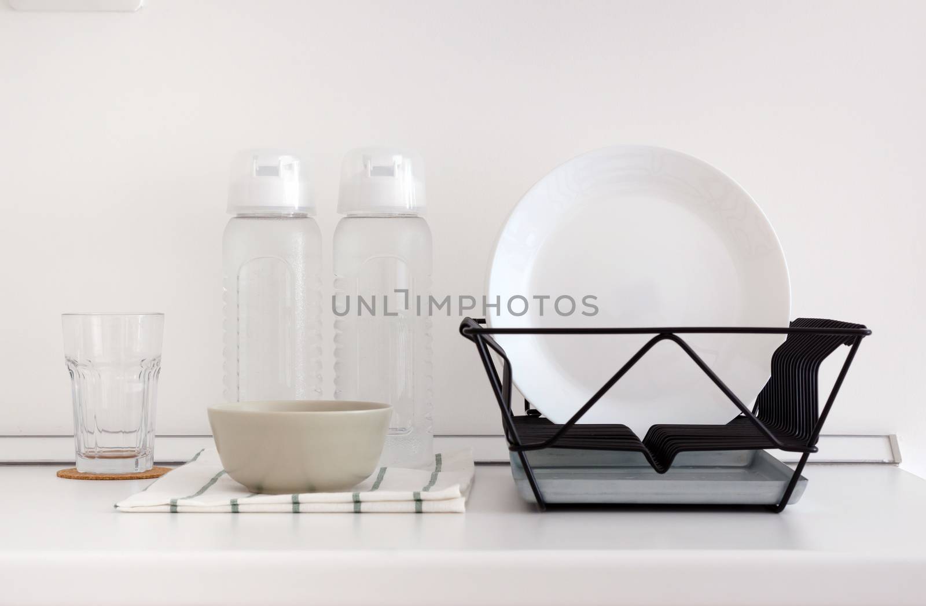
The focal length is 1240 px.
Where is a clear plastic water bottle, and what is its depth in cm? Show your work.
Pixel: (385, 296)
Edge pixels: (374, 148), (399, 465)
Size in pixels = sqrt((399 - 374)^2 + (465 - 148)^2) = 318 px
True size: about 29.2 cm
Depth = focal length * true size / size in pixels = 1240 * 29.2 / 318 = 113.9 cm
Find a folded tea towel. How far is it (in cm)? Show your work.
Pixel: (360, 499)
Edge pixels: (116, 504), (471, 485)
Size in pixels = sqrt((471 - 116)^2 + (504 - 485)^2) = 356 px
True size: about 27.9 cm
Depth = focal length * true size / size in pixels = 1240 * 27.9 / 356 = 97.2 cm
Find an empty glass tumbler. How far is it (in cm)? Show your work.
Pixel: (113, 387)
Edge pixels: (113, 313), (115, 473)
Size in pixels = sqrt((115 - 113)^2 + (473 - 313)^2) = 160 px
True size: about 14.2 cm
Depth = focal length * true size / size in pixels = 1240 * 14.2 / 160 = 110.0 cm
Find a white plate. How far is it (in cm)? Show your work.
Pixel: (637, 279)
Edge pixels: (490, 268), (790, 304)
Size in pixels = sqrt((790 - 490)^2 + (304 - 268)^2) = 302 px
True size: about 27.0 cm
Depth = focal length * true size / size in pixels = 1240 * 27.0 / 302 = 110.9 cm
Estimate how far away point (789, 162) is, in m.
1.236
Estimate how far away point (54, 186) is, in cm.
124.3
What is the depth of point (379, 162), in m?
1.102
